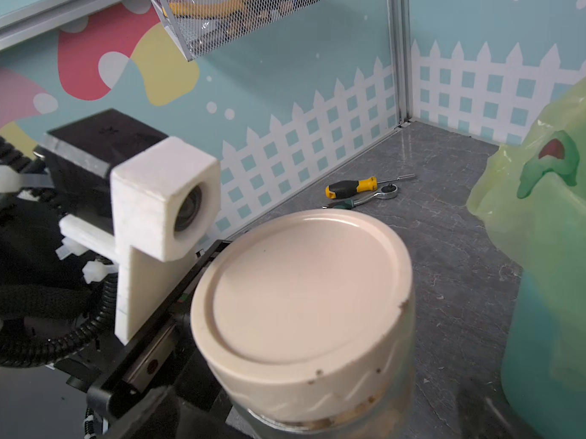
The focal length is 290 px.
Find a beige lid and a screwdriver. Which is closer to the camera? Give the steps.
Beige lid: at (304, 296), depth ≈ 10.1 cm
Screwdriver: at (347, 188), depth ≈ 59.9 cm
Compare the depths: 10.1 < 59.9
Answer: beige lid
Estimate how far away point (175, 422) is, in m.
0.097
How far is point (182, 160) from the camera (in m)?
0.098
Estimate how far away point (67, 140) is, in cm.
8.7
